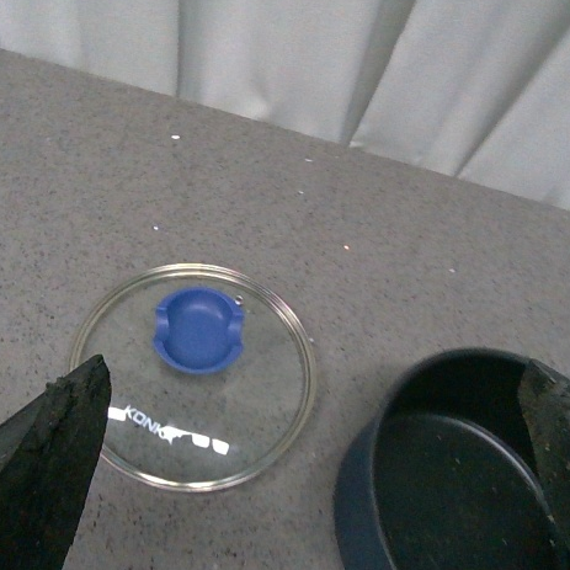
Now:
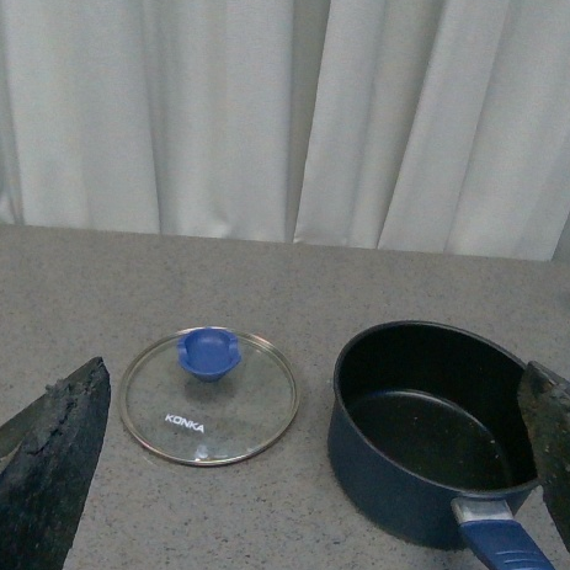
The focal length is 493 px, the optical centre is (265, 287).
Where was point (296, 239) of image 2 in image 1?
[353, 142]
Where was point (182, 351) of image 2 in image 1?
[162, 323]
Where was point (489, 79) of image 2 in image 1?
out of view
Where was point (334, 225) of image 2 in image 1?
[409, 136]
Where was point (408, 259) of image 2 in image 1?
[493, 201]
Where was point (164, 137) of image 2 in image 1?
out of view
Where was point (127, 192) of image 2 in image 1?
[137, 30]
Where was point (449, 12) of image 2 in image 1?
out of view
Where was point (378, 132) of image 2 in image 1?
[520, 12]
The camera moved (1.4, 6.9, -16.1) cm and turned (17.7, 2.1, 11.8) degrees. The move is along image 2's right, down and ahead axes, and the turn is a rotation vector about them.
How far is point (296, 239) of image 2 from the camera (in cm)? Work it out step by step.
Match in image 1: (353, 142)
Lens distortion: small
With the camera's turn undone = (353, 142) rotated by (-17.7, -2.1, -11.8) degrees = (316, 285)
Shift in y = 285 - 239 = 46 px
Pixels from centre = 285 - 287 = -2 px
Depth = (focal length × move down - pixels from centre × move ahead) / shift = (493 × 6.9 - (-2) × (-16.1)) / 46 = (3401.7 - 32.2) / 46 = 3369.5 / 46 = 73.2 cm
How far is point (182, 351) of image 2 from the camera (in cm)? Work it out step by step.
Match in image 1: (162, 323)
Lens distortion: small
With the camera's turn undone = (162, 323) rotated by (-17.7, -2.1, -11.8) degrees = (161, 510)
Shift in y = 510 - 351 = 159 px
Pixels from centre = 510 - 287 = 223 px
Depth = (focal length × move down - pixels from centre × move ahead) / shift = (493 × 6.9 - 223 × (-16.1)) / 159 = (3401.7 - (-3590.3)) / 159 = 6992 / 159 = 44.0 cm
